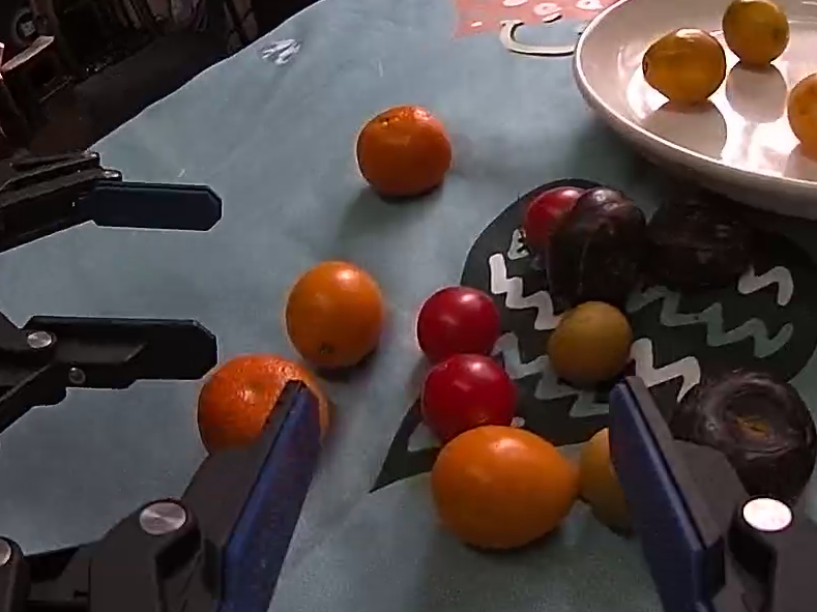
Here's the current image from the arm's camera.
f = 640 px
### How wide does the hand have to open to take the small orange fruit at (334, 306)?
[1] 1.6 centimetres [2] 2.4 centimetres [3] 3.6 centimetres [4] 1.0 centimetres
[3]

